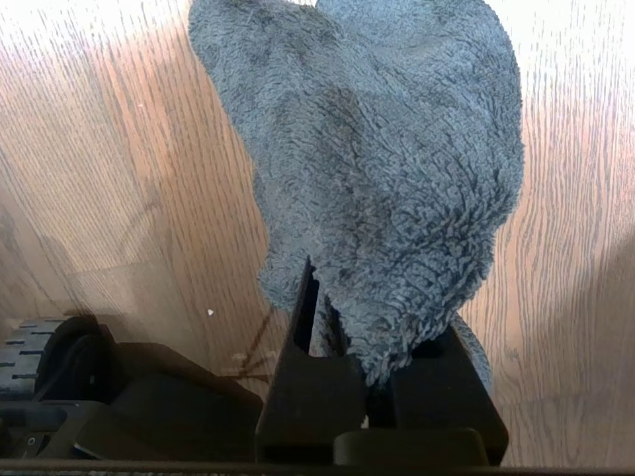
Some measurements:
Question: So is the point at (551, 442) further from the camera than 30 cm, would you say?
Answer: yes

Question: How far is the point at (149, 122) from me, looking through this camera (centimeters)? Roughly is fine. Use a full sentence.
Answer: Seen from the camera, the point at (149, 122) lies at a depth of 43 cm.

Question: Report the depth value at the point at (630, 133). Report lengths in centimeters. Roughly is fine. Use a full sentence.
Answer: The camera sees the point at (630, 133) at a depth of 43 cm.

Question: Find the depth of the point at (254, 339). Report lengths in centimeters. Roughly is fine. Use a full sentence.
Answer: Looking through the camera, the point at (254, 339) is about 54 cm away.

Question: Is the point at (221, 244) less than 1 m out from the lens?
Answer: yes

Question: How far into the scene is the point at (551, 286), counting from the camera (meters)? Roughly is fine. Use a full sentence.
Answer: The point at (551, 286) has a depth from the camera of 0.51 m.

